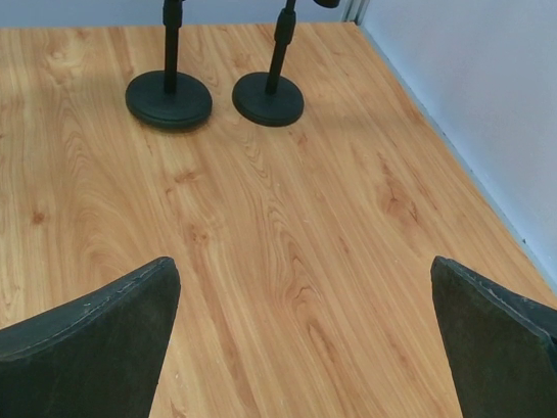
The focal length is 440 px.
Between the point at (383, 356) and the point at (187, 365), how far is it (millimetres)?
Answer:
About 207 mm, straight-line.
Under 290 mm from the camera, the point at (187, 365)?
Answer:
No
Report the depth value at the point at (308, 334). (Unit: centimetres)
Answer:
I'd estimate 46.9 cm.
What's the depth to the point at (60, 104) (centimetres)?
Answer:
Close to 59.4 cm.
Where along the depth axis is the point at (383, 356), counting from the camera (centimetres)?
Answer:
I'd estimate 46.9 cm.
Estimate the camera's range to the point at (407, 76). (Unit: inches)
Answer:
It's about 31.7 in away.
